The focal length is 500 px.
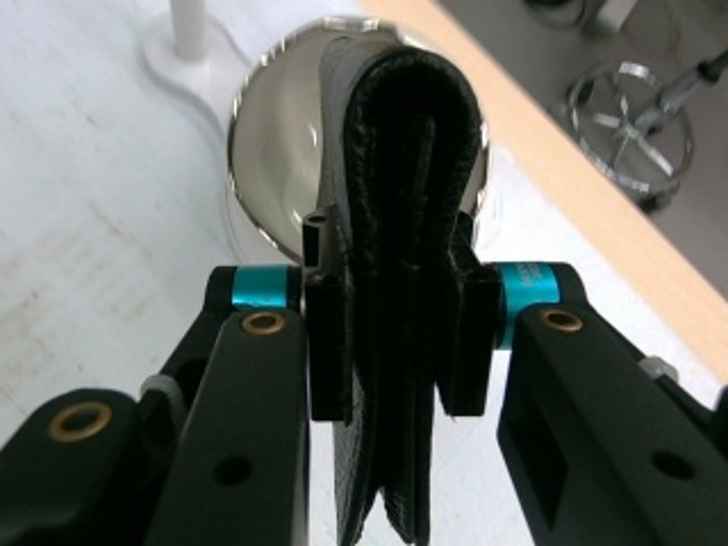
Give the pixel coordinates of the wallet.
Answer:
[412,171]

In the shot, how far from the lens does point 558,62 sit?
1.322 metres

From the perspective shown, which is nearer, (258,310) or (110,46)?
(258,310)

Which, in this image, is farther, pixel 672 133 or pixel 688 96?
pixel 672 133

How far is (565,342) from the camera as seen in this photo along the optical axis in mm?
73

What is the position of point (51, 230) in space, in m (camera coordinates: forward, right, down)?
(0.273, -0.179, -0.024)

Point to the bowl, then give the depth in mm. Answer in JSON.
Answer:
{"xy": [274, 146], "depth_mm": 254}

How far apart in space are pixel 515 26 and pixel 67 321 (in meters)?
1.378

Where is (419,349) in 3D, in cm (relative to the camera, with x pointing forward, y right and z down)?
(9.4, 1.0, 1.4)

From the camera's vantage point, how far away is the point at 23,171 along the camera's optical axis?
0.277 meters

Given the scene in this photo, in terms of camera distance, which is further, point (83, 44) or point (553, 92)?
point (553, 92)

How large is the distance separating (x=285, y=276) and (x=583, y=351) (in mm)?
52

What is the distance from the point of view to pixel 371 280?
0.292 ft

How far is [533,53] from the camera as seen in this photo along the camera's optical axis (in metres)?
1.310

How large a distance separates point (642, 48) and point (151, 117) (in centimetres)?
154.1

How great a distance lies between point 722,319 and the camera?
0.400 metres

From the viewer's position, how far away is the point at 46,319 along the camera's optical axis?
0.854 feet

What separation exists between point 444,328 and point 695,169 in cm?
156.4

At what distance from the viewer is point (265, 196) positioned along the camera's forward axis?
0.788ft
